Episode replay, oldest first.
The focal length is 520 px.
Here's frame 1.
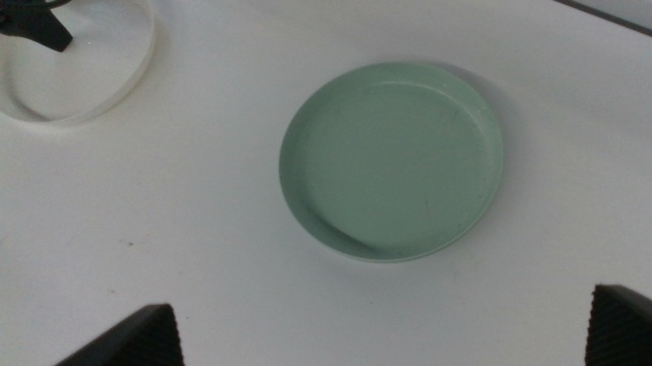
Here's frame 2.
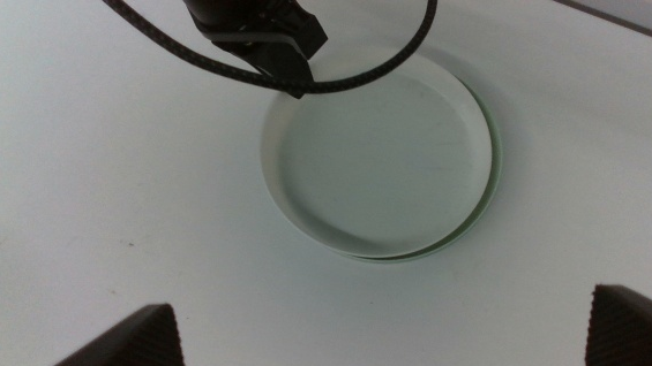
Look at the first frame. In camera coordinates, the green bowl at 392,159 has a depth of 44.1 cm.
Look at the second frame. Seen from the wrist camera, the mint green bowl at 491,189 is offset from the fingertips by 9.3 cm to the right.
